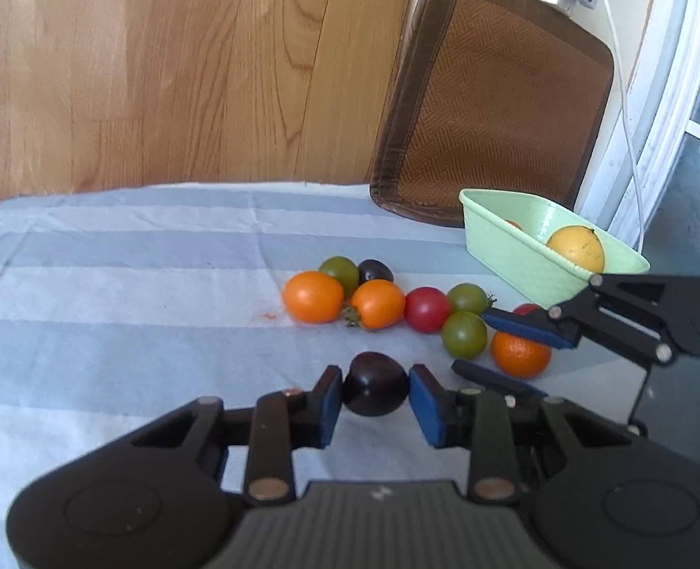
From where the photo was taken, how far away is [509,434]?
0.08 meters

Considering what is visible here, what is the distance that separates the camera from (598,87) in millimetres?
450

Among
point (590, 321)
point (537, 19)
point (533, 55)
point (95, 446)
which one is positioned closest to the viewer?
point (95, 446)

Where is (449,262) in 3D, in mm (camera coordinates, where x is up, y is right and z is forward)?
(20, 89, 336)

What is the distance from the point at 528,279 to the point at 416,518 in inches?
11.29

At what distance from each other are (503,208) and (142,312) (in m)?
0.37

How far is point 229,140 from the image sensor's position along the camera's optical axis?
0.39m

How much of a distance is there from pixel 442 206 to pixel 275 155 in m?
0.21

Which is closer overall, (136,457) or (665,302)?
(136,457)

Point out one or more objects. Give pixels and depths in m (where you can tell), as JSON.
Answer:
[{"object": "white cable", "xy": [628, 138]}, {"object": "dark purple tomato", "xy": [374, 392], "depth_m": 0.142}, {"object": "brown woven mat", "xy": [495, 102], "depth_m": 0.429}, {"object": "pale green basket", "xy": [505, 241], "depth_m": 0.304}, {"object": "blue-and-white striped cloth", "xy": [115, 292], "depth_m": 0.214}, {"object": "orange mandarin", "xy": [521, 359], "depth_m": 0.204}]

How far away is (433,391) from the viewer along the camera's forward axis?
0.12 meters

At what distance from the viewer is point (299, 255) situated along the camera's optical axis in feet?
0.97

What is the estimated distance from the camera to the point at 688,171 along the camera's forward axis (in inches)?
16.37

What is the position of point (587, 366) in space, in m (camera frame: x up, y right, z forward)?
(-0.061, 0.173, 0.238)

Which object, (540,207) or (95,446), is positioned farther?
(540,207)

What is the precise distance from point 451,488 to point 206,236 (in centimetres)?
28.4

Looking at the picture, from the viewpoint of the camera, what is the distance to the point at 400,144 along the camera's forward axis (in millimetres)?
435

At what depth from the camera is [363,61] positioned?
371 mm
